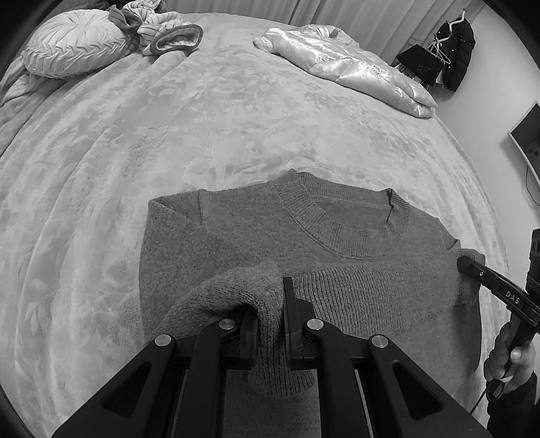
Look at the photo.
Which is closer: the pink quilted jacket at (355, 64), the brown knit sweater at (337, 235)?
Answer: The brown knit sweater
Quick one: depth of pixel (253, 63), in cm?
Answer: 32.4 cm
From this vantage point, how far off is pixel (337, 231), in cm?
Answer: 19.7 cm
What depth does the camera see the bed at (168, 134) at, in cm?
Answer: 19.8 cm
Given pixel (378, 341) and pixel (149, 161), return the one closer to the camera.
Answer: Pixel (378, 341)
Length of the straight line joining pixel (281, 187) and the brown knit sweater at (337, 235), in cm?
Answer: 7.2 cm
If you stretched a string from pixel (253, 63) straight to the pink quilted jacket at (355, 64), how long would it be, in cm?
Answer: 26.9 cm
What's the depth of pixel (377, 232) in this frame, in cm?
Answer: 21.0 cm
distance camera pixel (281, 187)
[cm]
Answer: 19.9 cm
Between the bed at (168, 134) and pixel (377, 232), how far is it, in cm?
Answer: 26.0 cm
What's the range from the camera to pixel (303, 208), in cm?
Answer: 19.7 cm
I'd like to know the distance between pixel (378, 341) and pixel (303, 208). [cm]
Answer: 14.7 cm
